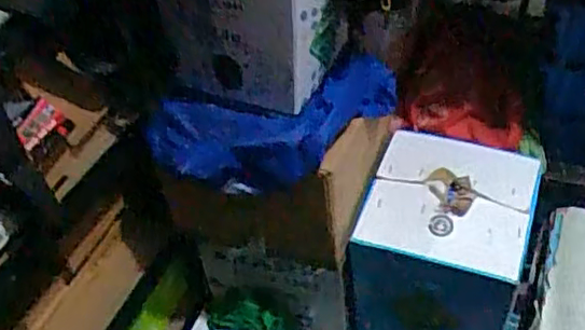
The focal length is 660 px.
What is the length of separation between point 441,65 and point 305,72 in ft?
0.82

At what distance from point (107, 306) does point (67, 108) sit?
349 mm

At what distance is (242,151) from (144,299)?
0.39m

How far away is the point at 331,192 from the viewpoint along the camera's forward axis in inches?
32.90

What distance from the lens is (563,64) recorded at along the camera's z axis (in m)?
1.00

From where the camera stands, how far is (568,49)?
0.97 metres

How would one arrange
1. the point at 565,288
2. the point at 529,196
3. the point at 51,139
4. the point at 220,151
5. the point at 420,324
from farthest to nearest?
the point at 420,324
the point at 529,196
the point at 220,151
the point at 51,139
the point at 565,288

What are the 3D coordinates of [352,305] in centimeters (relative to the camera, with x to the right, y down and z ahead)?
(10.0, 23.2, 107.8)

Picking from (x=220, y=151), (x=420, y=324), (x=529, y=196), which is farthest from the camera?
(x=420, y=324)

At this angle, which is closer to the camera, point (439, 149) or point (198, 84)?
point (198, 84)

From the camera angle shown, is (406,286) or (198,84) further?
(406,286)

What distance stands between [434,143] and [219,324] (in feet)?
1.52

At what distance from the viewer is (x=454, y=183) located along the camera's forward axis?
977 mm

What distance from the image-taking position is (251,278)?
3.545ft

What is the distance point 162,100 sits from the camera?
847 millimetres

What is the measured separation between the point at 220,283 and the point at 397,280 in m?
0.29

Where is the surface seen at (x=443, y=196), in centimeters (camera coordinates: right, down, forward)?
(22.5, 4.7, 97.0)

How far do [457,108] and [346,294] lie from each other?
14.03 inches

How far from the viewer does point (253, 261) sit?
1065 millimetres

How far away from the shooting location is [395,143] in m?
1.06

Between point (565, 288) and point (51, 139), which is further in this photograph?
point (51, 139)

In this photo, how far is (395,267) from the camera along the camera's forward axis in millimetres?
992

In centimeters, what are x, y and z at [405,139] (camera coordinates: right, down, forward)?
(18.4, -4.1, 106.8)
